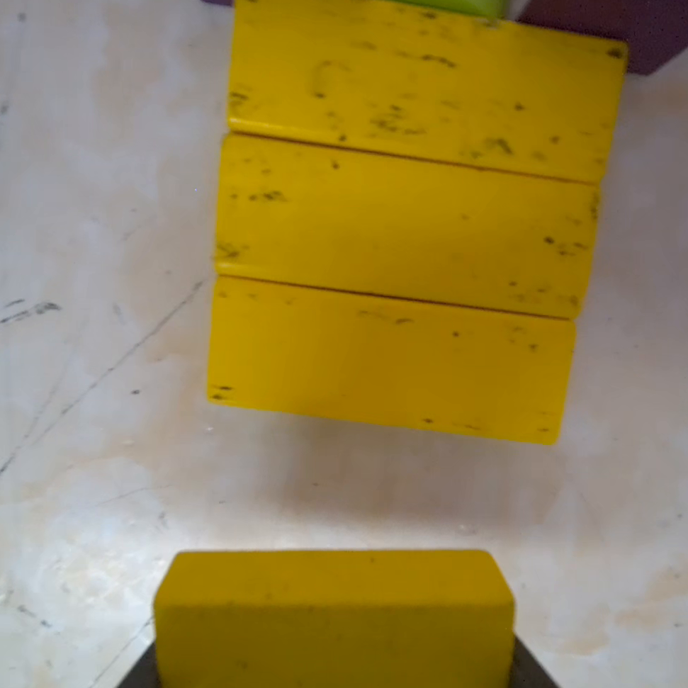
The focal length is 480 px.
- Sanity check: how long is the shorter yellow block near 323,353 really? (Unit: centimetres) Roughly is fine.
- 9 cm
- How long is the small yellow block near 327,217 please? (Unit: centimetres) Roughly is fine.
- 9 cm
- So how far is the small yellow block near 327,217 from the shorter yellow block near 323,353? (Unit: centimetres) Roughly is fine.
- 3 cm
